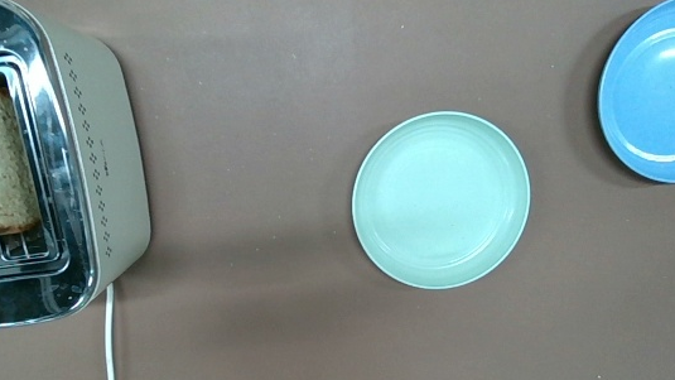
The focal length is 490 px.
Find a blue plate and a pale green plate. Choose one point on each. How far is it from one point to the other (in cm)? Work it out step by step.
Blue plate: pixel (651, 76), depth: about 53.0 cm
Pale green plate: pixel (440, 195), depth: about 55.6 cm
Offset in the image plane: about 25.9 cm
Depth offset = 55.6 - 53.0 = 2.6 cm
Straight-line distance = sqrt(offset in the image plane^2 + depth offset^2) = sqrt(25.9^2 + 2.6^2) = 26.0 cm
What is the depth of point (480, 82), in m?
0.536
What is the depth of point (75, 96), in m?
0.381
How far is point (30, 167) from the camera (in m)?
0.366
